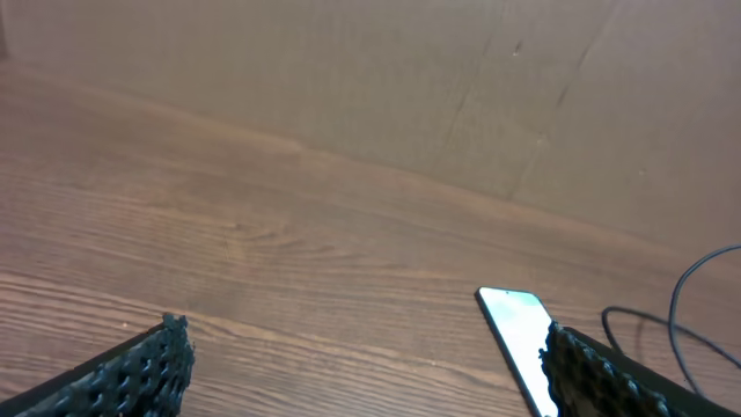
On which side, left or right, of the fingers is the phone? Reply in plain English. Hmm, right.
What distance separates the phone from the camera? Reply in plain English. The depth is 0.38 m.
